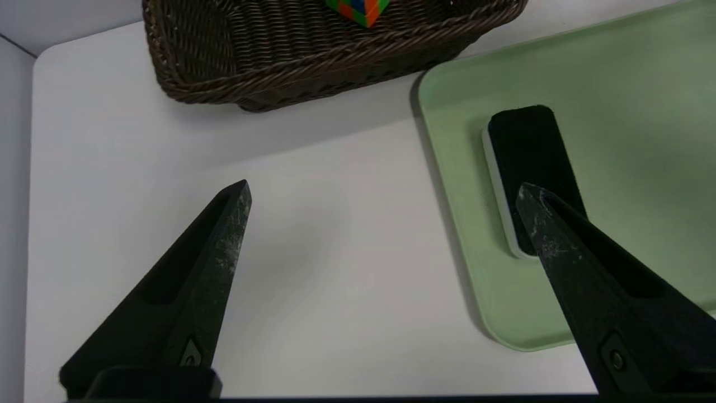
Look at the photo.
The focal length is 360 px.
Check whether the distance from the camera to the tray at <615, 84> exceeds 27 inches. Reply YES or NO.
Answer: NO.
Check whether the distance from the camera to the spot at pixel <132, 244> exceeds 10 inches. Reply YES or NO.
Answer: YES.
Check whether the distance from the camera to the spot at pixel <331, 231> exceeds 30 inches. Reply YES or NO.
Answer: NO.
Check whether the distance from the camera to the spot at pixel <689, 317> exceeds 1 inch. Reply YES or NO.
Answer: YES.
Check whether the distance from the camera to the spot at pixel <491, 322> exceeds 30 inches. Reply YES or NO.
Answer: NO.
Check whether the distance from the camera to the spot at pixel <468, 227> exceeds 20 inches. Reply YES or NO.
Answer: NO.
